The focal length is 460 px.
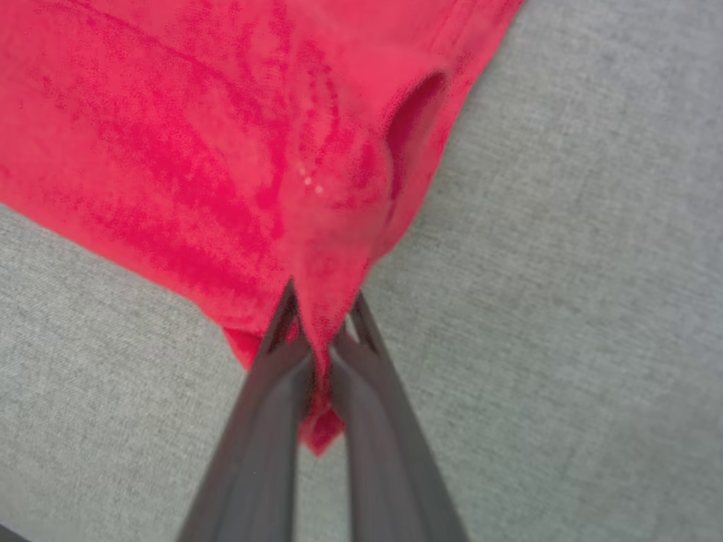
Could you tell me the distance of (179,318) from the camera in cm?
13.8

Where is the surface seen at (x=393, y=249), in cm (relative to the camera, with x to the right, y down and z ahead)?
(0.9, -0.6, 13.4)

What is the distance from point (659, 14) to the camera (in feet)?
0.435

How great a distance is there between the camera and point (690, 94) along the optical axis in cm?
13.3

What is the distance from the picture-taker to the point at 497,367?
0.445 feet

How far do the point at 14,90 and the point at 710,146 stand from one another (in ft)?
0.690

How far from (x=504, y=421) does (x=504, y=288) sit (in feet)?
0.128

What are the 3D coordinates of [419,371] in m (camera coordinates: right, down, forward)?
(0.017, 0.030, 0.136)

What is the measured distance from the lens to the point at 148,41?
0.417ft

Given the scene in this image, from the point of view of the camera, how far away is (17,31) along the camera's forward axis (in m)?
0.129

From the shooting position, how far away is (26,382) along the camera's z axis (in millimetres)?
145

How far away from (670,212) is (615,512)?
0.088 metres

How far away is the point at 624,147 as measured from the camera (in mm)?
133

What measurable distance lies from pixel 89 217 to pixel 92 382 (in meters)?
0.056

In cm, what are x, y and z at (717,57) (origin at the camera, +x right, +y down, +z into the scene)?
(10.2, -6.1, 13.3)

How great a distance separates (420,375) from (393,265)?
0.110ft

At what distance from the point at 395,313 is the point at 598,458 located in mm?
72

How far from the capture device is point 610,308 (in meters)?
0.134
